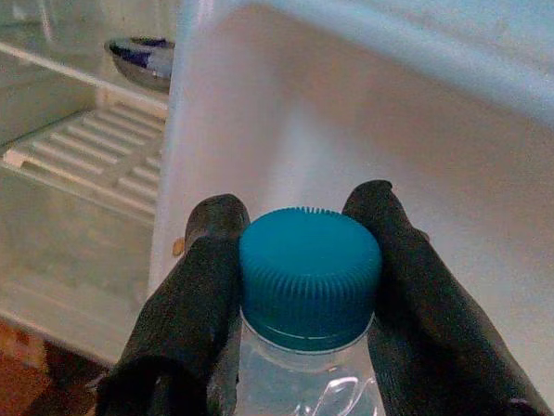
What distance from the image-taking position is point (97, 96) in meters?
0.684

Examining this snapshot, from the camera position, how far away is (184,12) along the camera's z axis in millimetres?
134

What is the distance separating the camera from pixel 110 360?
0.555 meters

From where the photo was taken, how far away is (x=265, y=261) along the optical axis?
70 millimetres

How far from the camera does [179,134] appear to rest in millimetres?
166

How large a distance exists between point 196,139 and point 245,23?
55 millimetres

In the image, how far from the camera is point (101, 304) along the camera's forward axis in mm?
614

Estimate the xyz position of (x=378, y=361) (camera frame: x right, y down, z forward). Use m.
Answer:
(0.020, 0.031, 0.077)

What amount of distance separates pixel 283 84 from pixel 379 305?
127 millimetres

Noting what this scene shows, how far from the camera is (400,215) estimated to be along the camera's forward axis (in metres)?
0.084

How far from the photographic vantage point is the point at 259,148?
0.646 feet

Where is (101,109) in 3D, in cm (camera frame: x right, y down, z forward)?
(-29.9, -16.8, 63.1)

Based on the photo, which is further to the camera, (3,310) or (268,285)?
(3,310)

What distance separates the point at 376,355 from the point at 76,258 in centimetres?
63.6

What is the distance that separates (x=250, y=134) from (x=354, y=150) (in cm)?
5.4

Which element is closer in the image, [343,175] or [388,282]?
[388,282]

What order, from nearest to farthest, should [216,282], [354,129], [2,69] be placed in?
[216,282] → [354,129] → [2,69]

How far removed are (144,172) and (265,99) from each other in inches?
14.88

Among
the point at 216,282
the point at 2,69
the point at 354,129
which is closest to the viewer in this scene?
the point at 216,282

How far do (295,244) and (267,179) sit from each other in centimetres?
13.6

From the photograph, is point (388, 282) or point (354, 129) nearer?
point (388, 282)

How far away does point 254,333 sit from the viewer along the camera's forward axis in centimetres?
7.4

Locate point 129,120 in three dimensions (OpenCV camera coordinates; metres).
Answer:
(-0.247, -0.146, 0.622)
